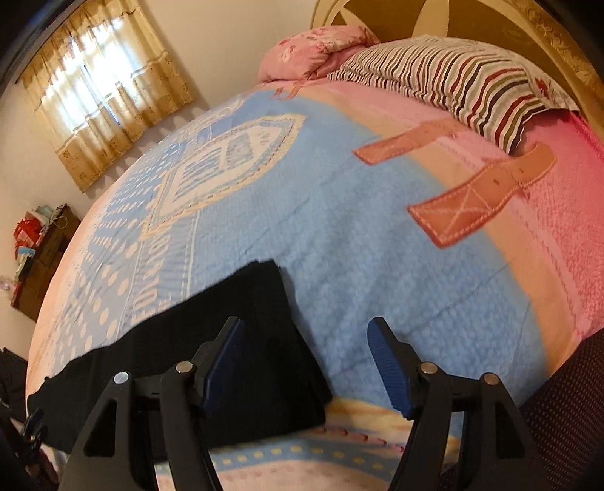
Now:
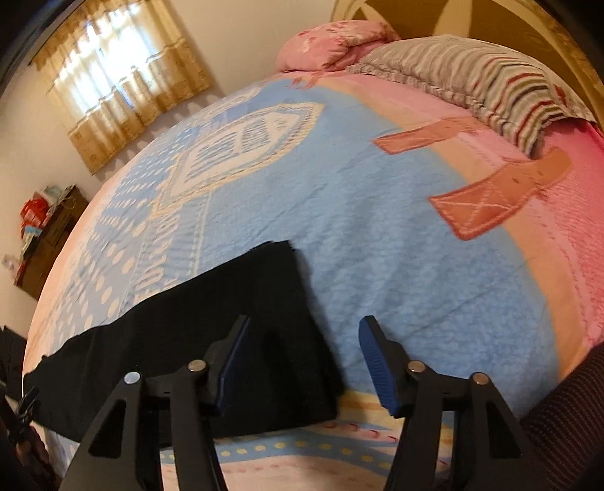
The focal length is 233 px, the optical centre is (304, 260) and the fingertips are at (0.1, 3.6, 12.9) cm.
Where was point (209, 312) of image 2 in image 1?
[203, 331]
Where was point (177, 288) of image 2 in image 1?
[171, 309]
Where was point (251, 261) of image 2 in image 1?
[240, 280]
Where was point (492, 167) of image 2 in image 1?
[471, 169]
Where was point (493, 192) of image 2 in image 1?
[473, 196]
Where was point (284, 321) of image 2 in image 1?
[272, 338]
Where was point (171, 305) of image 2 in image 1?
[168, 324]
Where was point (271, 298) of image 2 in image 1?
[259, 316]
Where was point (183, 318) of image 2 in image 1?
[179, 338]
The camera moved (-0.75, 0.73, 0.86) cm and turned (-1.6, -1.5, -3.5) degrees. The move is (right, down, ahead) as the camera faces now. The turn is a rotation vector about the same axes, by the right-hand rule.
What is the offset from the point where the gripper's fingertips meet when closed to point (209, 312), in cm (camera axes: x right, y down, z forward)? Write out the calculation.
Same point in image 1: (203, 331)
Lens distortion: too large to triangulate
Estimated depth ≈ 15.2 cm
Right of the camera ≈ -6.7 cm
Down from the camera ≈ 3.6 cm
Offset = (right, down, depth) - fingertips = (-6.7, 3.6, 15.2) - (0.1, 3.6, 12.9) = (-6.8, 0.0, 2.3) cm
Would the fingertips close on that exact spot? no
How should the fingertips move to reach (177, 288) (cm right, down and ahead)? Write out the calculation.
Same point in image 1: (171, 309)
Lens distortion: too large to triangulate
Estimated depth ≈ 17.3 cm
Right of the camera ≈ -10.6 cm
Down from the camera ≈ 2.4 cm
Offset = (right, down, depth) - fingertips = (-10.6, 2.4, 17.3) - (0.1, 3.6, 12.9) = (-10.7, -1.2, 4.4) cm
Would the fingertips close on that exact spot? no
